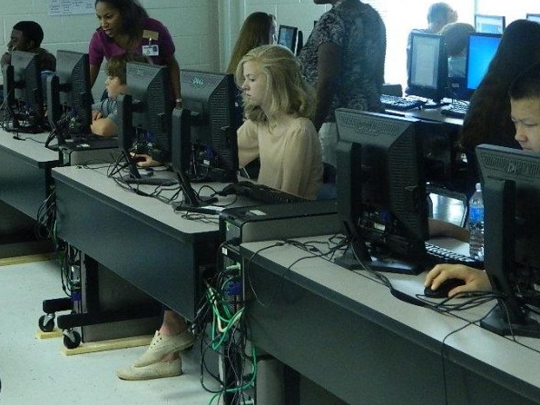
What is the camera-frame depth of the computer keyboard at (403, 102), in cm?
645.3
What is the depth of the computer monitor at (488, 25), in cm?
742.6
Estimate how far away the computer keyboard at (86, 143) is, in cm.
452.7
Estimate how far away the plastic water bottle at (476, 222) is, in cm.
313.8
